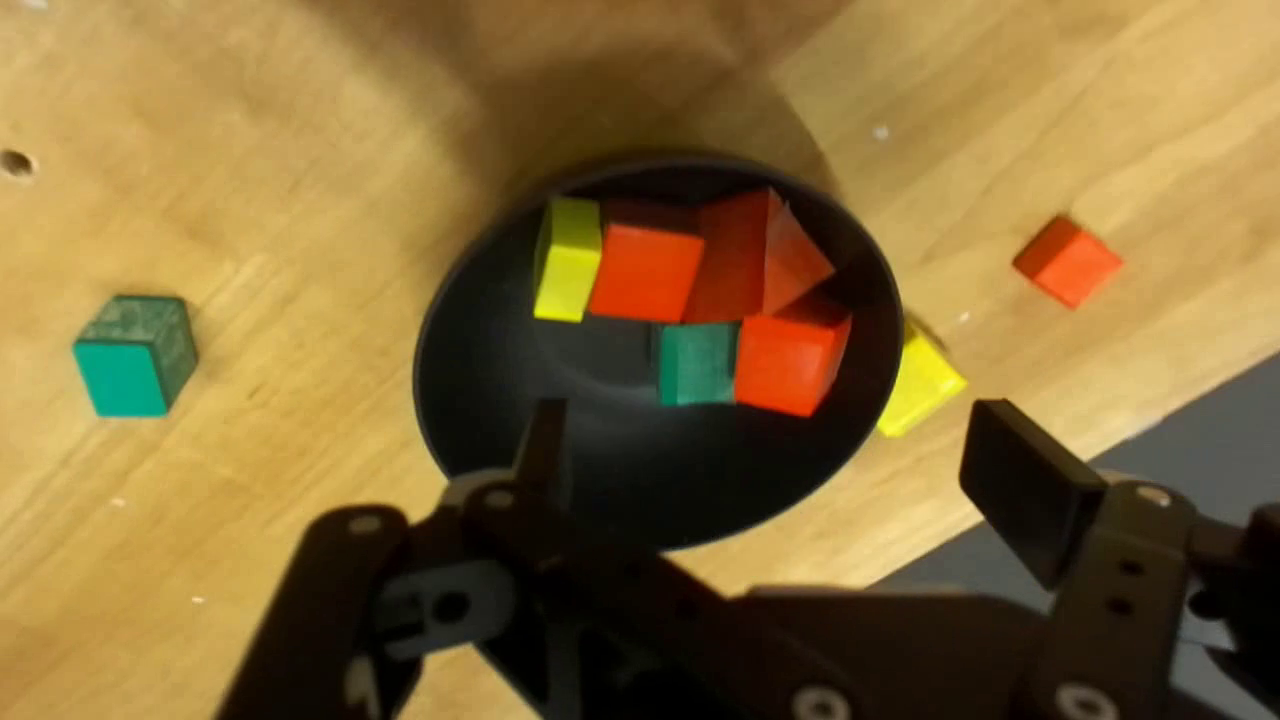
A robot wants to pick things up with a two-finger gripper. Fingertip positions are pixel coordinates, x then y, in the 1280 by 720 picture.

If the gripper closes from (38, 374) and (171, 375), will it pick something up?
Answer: No

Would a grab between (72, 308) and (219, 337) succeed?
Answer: Yes

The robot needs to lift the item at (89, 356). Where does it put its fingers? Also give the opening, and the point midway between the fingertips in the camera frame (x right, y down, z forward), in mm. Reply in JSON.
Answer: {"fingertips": [[57, 333], [236, 342]], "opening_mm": 61, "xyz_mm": [-187, -10, 279]}

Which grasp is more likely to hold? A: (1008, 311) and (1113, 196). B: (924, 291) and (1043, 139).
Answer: A

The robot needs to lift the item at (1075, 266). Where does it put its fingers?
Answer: [[1012, 319], [1114, 188]]

